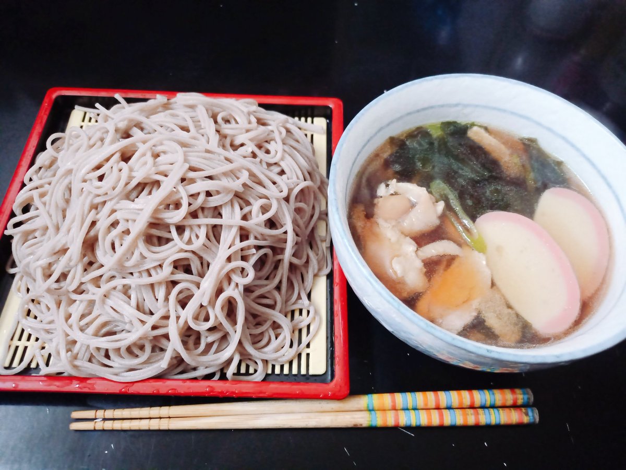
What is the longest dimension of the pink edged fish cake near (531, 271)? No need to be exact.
About 6 cm
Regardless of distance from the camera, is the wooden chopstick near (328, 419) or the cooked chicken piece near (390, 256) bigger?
The wooden chopstick
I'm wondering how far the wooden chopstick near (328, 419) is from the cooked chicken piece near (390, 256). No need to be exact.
About 8 cm
